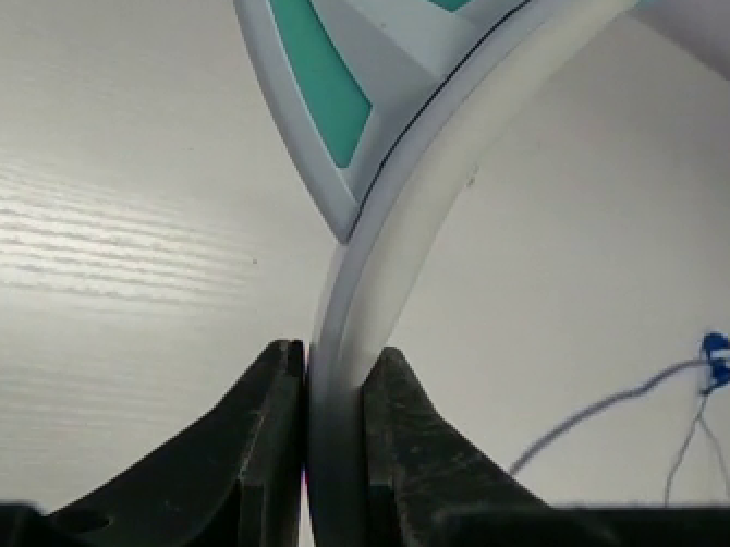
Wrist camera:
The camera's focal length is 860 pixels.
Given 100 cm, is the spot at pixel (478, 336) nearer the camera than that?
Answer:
Yes.
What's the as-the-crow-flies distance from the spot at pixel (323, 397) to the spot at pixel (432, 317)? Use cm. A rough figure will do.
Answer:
Approx. 39 cm.
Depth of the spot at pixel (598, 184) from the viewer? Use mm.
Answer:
Approx. 650 mm.
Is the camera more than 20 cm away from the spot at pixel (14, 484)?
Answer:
Yes.
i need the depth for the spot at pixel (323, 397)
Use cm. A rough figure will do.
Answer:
Approx. 13 cm.
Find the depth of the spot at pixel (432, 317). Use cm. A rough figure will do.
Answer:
Approx. 51 cm.
